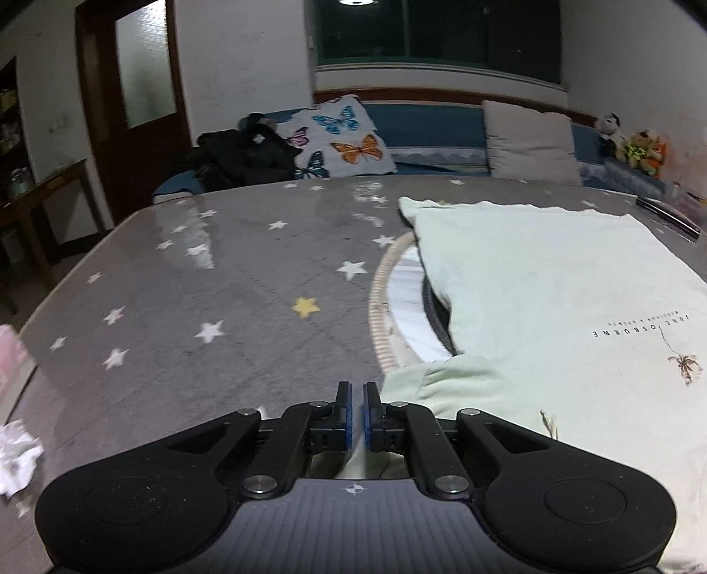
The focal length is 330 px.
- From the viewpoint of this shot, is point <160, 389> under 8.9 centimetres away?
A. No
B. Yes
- A
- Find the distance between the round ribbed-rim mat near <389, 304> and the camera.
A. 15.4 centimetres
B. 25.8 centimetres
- B
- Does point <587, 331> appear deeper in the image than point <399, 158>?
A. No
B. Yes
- A
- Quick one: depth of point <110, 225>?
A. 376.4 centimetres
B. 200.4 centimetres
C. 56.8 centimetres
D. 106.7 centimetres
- B
